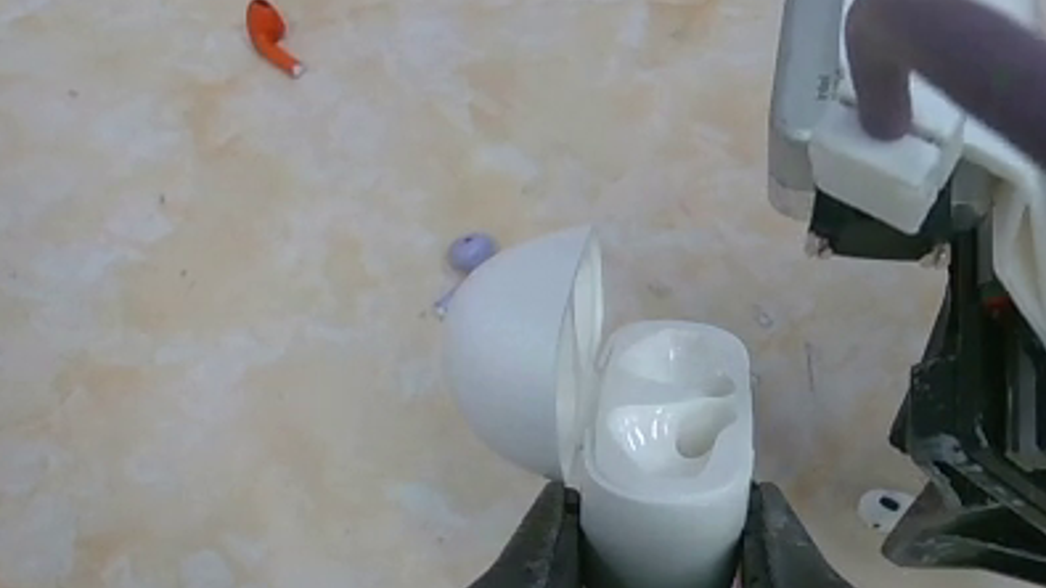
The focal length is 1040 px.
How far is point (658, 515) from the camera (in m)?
0.116
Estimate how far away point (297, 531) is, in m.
0.318
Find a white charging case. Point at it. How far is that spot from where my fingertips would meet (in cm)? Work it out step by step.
Where the fingertips would meet: pixel (668, 511), depth ≈ 14.9 cm
White charging case: pixel (634, 417), depth ≈ 12.6 cm
Ahead = object depth − fingertip depth = 12.6 − 14.9 = -2.3 cm
Right of the fingertips ≈ -0.4 cm
Down from the fingertips ≈ -1.4 cm
Total distance = √(ahead² + right² + down²) = √((-2.3)² + (-0.4)² + (-1.4)²) = 2.7 cm
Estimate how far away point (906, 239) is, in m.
0.181
